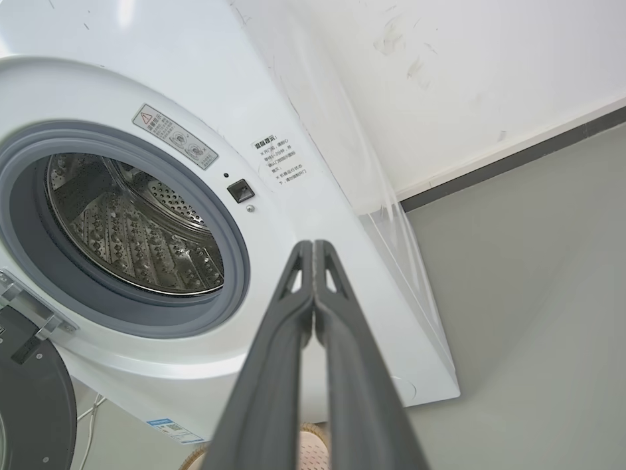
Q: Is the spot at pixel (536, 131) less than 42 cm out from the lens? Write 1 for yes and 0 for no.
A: 0
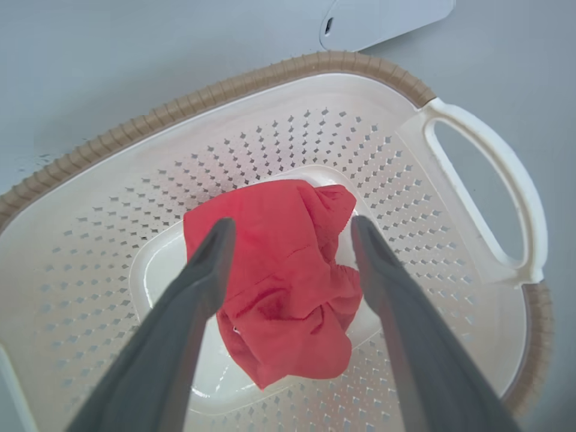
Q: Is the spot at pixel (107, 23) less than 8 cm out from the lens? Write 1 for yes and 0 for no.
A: 0
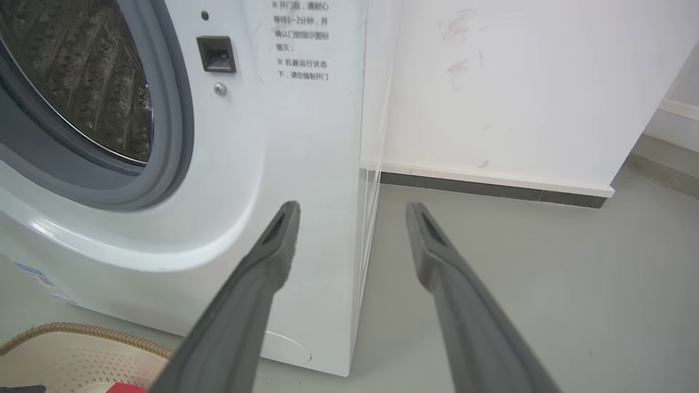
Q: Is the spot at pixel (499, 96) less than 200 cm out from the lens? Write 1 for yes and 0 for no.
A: 1
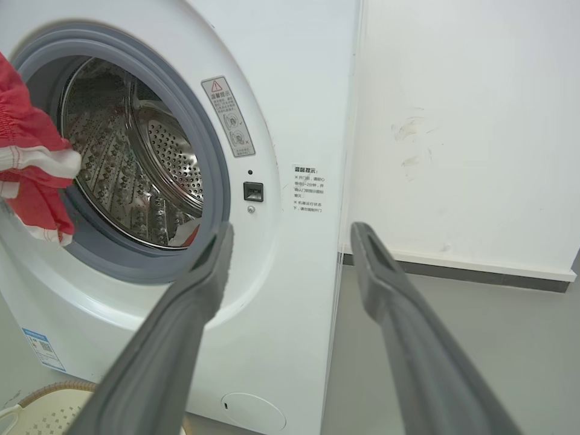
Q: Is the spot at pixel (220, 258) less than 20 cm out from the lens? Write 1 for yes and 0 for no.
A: 1
